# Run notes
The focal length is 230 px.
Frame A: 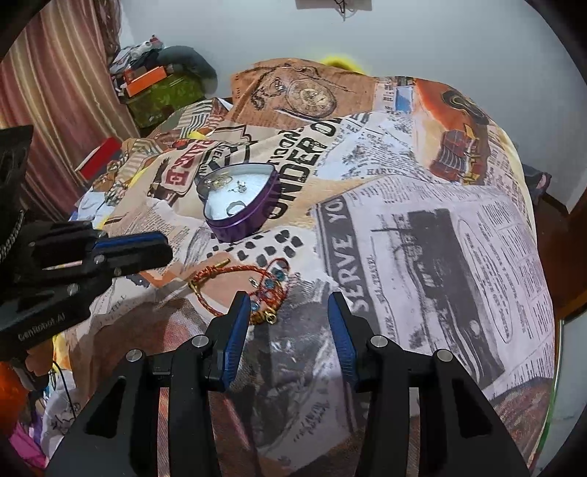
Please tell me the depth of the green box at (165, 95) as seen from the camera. 1.120 m
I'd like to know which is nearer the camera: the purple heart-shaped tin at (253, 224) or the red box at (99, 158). The purple heart-shaped tin
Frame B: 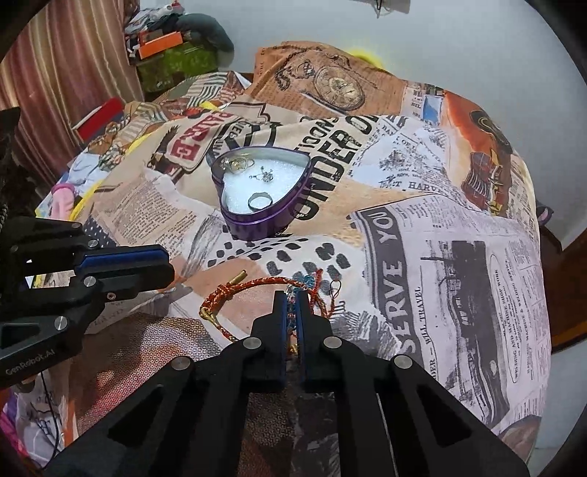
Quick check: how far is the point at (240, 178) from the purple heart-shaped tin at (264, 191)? 0.034 m
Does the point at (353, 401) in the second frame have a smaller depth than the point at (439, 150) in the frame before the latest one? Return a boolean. True
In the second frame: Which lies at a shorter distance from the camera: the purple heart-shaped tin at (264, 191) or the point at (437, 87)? The purple heart-shaped tin at (264, 191)
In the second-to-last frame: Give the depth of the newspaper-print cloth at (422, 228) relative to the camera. 0.180 m
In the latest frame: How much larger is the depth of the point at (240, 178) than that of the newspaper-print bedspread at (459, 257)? 0.065 m
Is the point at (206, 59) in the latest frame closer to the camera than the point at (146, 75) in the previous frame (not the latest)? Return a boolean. False
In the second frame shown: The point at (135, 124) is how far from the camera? 0.612 m
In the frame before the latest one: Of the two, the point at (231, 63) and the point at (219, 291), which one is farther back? The point at (231, 63)
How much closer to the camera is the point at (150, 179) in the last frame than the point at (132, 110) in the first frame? 0.967 m
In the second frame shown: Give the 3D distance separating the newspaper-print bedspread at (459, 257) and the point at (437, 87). 0.667 m
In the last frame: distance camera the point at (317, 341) 0.083 m
